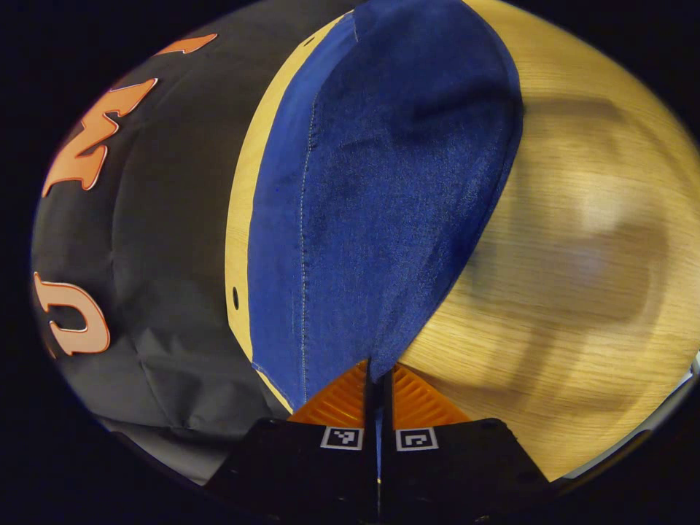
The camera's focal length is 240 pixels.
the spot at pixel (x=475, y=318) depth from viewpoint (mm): 99
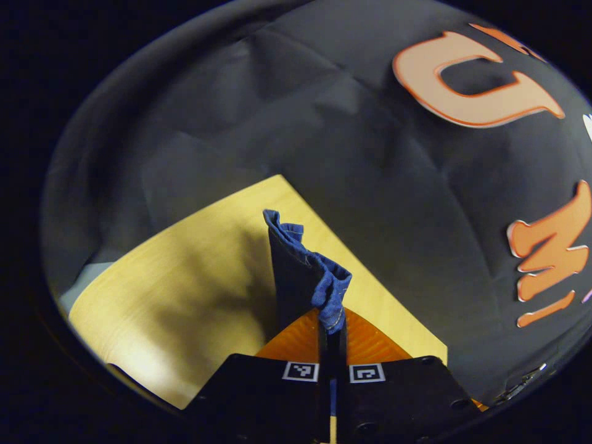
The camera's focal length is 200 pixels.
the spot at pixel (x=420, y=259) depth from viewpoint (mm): 459
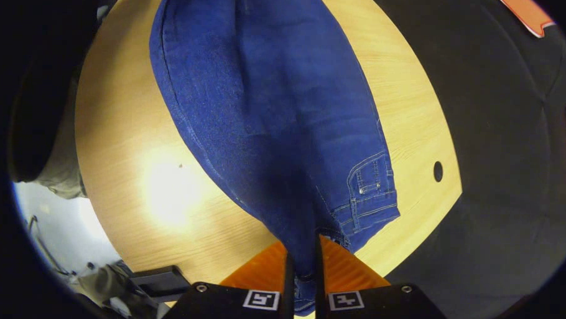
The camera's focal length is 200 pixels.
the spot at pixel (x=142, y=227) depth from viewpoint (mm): 174
